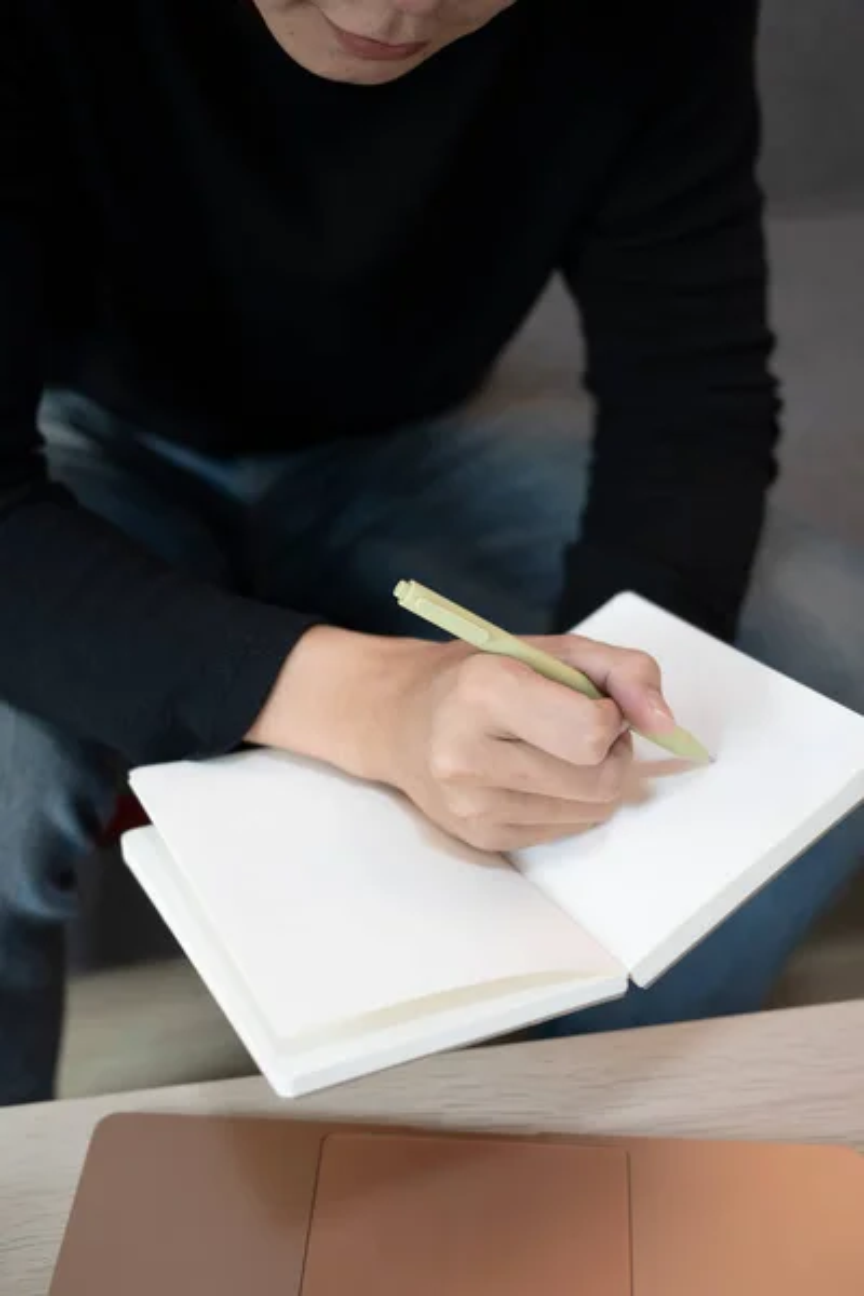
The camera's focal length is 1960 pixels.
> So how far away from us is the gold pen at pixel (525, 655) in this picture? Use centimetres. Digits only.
75.5
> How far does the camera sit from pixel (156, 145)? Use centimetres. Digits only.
95.6
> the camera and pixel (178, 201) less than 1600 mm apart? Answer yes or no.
Yes.
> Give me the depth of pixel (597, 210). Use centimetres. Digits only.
106.7
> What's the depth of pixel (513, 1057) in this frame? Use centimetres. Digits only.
82.4
